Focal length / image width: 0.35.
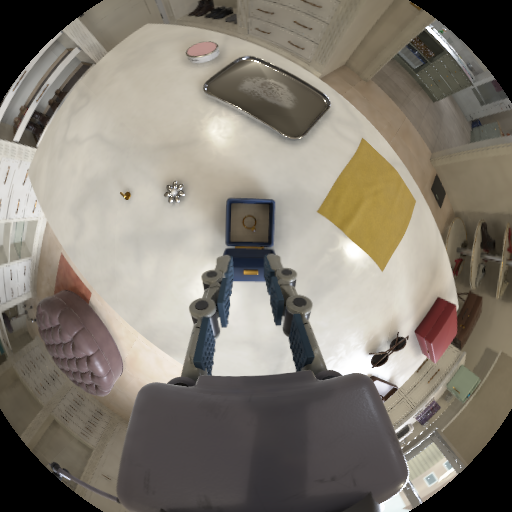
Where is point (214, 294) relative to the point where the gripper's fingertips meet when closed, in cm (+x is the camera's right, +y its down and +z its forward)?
(-2.0, 0.6, -3.5)

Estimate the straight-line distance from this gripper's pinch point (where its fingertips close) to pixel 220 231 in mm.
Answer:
159

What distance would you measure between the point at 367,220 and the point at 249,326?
0.296m

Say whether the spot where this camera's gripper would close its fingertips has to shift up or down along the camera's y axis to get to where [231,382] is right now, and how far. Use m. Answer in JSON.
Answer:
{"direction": "down", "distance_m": 0.022}

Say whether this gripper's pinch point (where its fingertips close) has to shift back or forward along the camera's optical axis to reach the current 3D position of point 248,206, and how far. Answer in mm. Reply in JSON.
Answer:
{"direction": "forward", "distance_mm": 131}

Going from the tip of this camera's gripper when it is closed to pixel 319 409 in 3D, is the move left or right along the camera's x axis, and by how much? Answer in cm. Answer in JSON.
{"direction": "right", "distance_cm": 2.2}

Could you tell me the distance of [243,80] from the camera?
0.740 ft

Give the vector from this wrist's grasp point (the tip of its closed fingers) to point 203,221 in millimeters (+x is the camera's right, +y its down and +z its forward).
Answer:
(-78, -72, 135)

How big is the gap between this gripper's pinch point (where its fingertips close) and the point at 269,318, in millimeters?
198

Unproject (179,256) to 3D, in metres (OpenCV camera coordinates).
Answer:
(-0.127, 0.001, 0.281)

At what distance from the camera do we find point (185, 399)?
3.5 centimetres

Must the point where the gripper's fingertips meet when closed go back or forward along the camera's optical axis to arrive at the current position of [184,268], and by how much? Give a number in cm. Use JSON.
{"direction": "forward", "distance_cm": 14.6}

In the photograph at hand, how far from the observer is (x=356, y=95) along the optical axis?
1.001 metres

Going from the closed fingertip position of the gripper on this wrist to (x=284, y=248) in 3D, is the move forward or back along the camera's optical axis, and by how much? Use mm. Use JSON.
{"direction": "forward", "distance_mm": 150}

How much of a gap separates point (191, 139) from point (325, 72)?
170.3cm

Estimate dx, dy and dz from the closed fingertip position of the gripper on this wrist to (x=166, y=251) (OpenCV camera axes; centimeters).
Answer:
(-14.6, -2.5, 13.9)

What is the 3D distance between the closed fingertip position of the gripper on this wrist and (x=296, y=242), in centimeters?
17.1

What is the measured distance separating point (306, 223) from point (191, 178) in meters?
0.203

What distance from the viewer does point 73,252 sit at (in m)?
0.261

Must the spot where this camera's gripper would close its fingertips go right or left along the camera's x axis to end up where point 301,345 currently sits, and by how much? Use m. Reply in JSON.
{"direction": "right", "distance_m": 0.026}
